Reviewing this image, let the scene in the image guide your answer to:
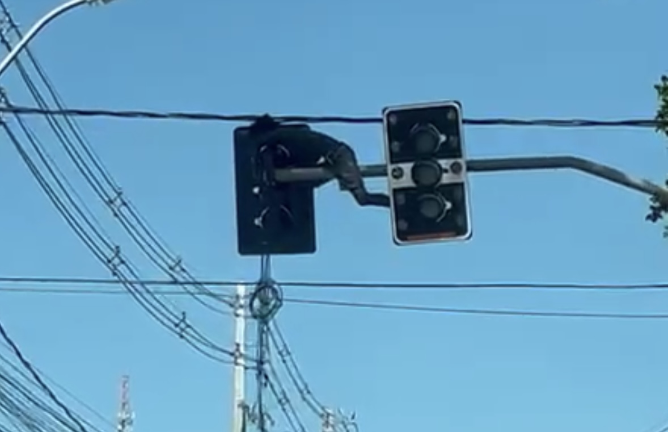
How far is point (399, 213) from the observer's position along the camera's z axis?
9.52 meters

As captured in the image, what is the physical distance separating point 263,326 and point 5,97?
11.9 m

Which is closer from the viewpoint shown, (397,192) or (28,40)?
(397,192)

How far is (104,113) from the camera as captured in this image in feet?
40.9

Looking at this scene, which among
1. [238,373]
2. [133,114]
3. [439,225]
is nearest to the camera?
[439,225]

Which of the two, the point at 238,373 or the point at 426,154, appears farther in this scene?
the point at 238,373

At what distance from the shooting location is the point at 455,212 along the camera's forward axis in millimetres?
9469

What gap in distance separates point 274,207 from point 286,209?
0.07 m

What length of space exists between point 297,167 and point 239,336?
897 inches

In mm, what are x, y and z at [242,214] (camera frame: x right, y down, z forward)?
(-535, -7, 9875)

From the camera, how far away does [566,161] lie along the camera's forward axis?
998 cm

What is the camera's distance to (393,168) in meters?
9.58

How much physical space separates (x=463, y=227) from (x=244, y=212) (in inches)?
52.6

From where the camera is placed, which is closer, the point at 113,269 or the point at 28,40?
the point at 28,40

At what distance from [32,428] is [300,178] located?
11588mm

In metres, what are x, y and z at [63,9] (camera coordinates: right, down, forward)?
(-1.97, -1.51, 12.27)

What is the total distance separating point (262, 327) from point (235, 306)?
6097 millimetres

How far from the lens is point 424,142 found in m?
9.63

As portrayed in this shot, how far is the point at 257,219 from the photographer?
9.80 m

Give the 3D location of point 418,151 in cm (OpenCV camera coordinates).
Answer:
(48, -37, 960)

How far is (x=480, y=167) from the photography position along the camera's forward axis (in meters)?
9.97

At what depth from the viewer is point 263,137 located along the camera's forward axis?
10.0 meters

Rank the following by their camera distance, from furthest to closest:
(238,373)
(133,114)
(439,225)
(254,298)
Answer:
(238,373) > (254,298) > (133,114) > (439,225)
